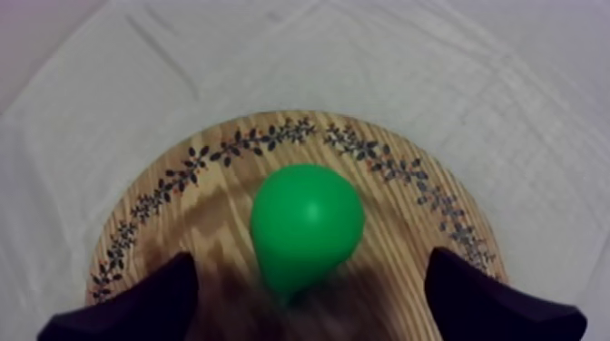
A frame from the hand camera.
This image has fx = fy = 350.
1. How far is the wooden board at 195,195 from me, looking through this camera?
10.3 inches
2. please estimate depth for the pear at 305,221
7.8 inches
3. depth check: the point at 37,96 vs the point at 150,230, which is farther
The point at 37,96
